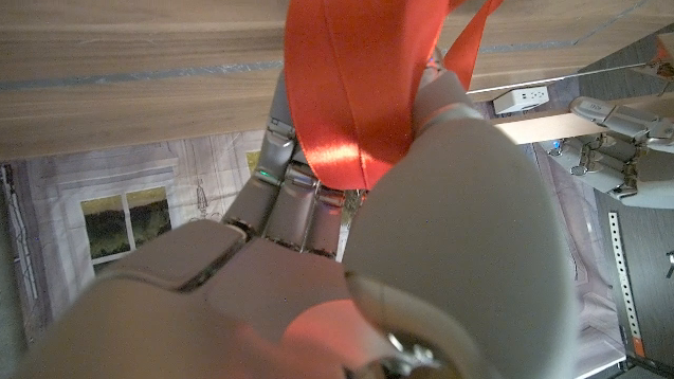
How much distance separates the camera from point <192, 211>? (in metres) ~0.558 m
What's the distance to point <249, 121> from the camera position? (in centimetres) ~55.0 cm
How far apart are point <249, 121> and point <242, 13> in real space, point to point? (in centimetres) ~29.1 cm
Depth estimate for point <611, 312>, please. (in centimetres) ~71.6 cm
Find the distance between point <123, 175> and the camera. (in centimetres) ~54.1 cm
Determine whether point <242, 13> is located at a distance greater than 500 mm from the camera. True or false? false
